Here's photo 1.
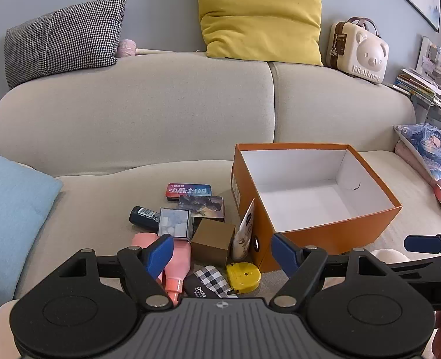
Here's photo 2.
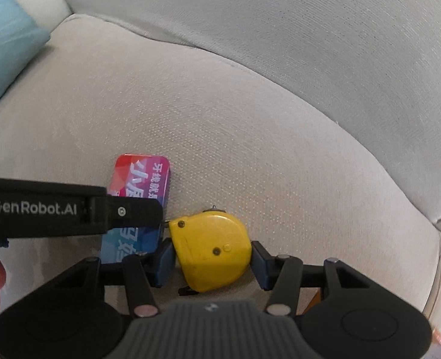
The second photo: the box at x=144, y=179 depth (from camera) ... 14.4 cm
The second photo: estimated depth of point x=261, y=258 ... 10.5 cm
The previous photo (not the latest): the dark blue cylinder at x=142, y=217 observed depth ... 37.8 cm
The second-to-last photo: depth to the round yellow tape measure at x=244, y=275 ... 29.3 cm
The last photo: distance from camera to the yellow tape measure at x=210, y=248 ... 11.8 cm
